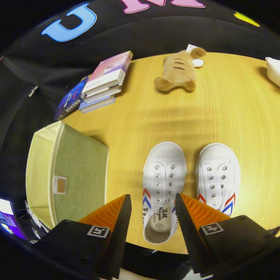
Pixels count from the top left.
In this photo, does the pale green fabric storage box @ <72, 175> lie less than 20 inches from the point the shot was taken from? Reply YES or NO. YES
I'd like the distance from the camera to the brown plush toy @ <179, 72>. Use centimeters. approx. 30.2 centimeters
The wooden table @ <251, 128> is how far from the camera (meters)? approx. 0.212 meters
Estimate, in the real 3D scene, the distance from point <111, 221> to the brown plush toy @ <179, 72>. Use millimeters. approx. 392 millimeters
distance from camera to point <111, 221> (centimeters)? approx. 8.0 centimeters
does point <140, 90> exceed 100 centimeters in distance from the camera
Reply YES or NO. NO
